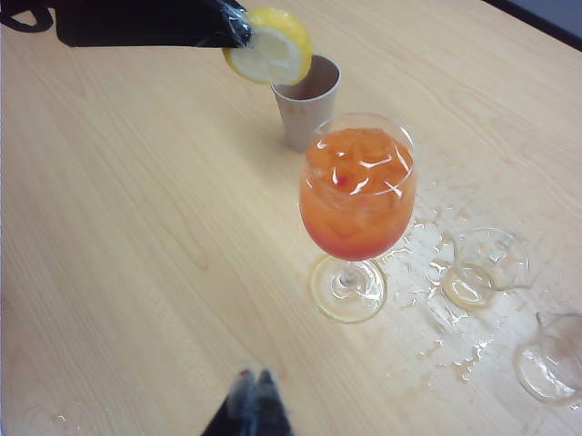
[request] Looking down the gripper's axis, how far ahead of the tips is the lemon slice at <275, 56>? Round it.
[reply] Approx. 15 cm.
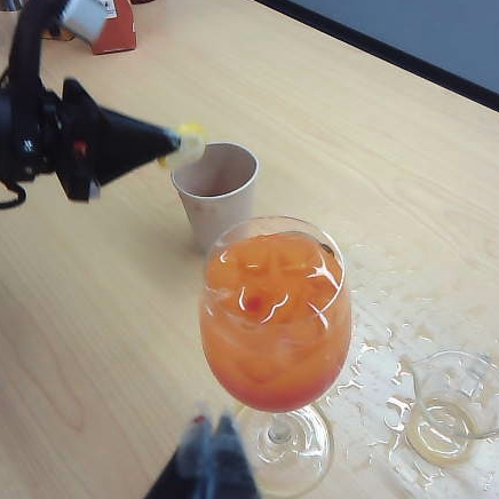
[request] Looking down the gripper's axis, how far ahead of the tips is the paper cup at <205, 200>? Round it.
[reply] Approx. 31 cm.
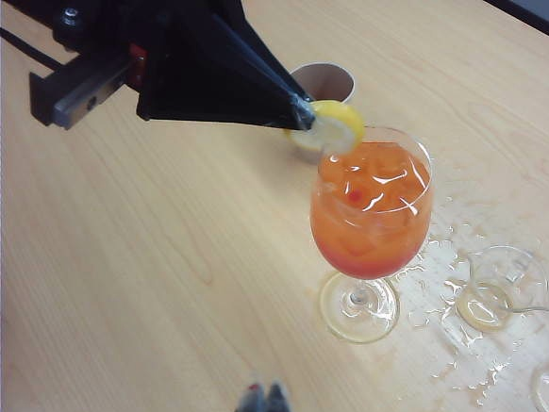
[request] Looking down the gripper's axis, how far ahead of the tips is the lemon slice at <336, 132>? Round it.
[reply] Approx. 16 cm.
